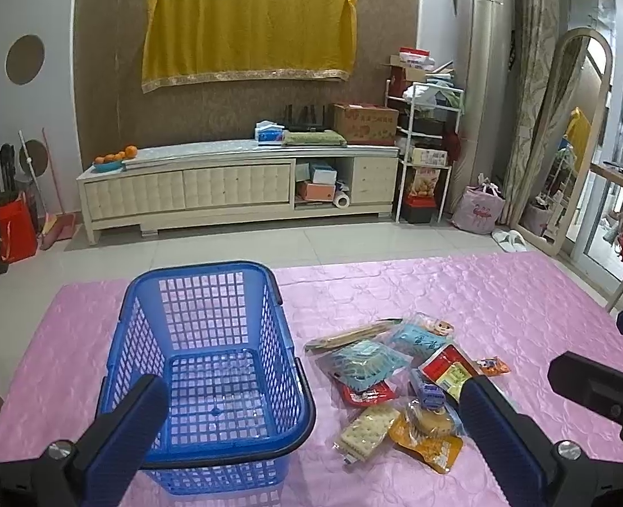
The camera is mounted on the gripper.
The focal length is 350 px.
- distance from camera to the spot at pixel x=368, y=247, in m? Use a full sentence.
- Along the camera's viewing axis, the spot at pixel x=368, y=247 is 1.64 meters out.
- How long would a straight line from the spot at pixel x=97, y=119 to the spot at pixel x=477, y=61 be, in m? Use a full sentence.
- Taking depth into account, the spot at pixel x=97, y=119 and the spot at pixel x=477, y=61 are 2.14 meters apart.
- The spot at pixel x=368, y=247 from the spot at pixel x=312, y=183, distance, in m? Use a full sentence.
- Going straight from the spot at pixel x=368, y=247 to the spot at pixel x=312, y=183 covers 0.44 meters.
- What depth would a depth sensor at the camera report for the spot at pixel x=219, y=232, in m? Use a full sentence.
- In camera coordinates, the spot at pixel x=219, y=232 has a depth of 1.70 meters.
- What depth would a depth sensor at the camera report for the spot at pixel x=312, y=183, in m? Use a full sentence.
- Relative to the camera, the spot at pixel x=312, y=183 sits at a depth of 1.75 meters.
